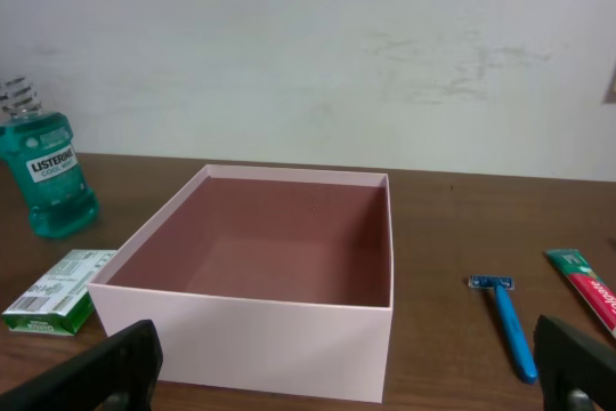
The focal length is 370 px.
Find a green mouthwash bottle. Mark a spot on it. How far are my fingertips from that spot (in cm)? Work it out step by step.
Where the fingertips would meet: pixel (337, 340), depth ≈ 9.5 cm
Green mouthwash bottle: pixel (30, 140), depth ≈ 38.6 cm
Forward = object depth - fingertip depth = 38.6 - 9.5 = 29.1 cm
Right of the fingertips ≈ -32.4 cm
Down from the fingertips ≈ -10.1 cm
Distance = √(forward² + right² + down²) = √(29.1² + (-32.4)² + (-10.1)²) = 44.7 cm
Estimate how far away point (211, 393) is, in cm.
26.5
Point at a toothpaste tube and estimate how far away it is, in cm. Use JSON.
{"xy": [567, 260], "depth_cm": 39.1}
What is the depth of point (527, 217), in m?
0.496
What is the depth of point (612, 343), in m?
0.311
